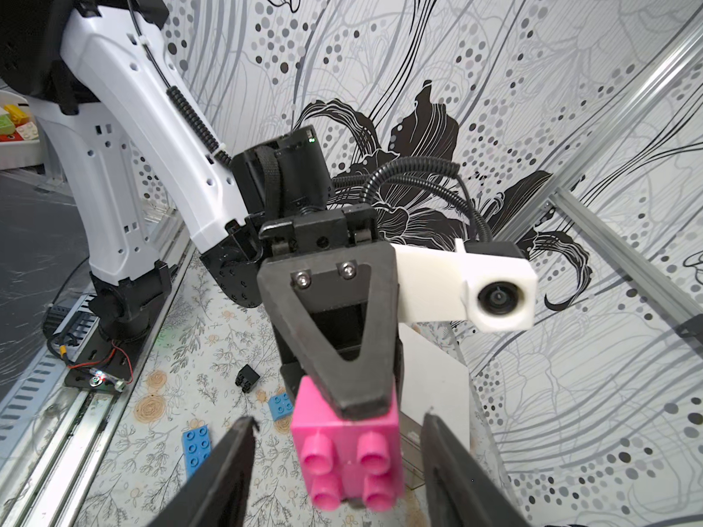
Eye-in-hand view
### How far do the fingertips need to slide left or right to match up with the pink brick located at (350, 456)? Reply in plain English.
Centering the tool tip on the pink brick located at (350, 456) calls for a sideways translation of 0.3 centimeters right.

